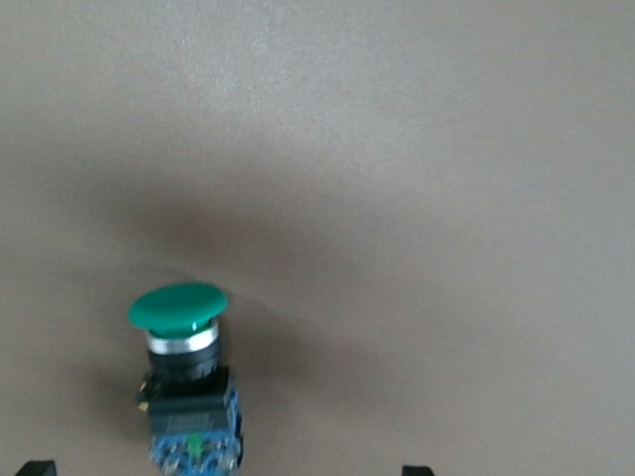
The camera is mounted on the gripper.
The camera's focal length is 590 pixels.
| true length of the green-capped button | 1.5 inches. |
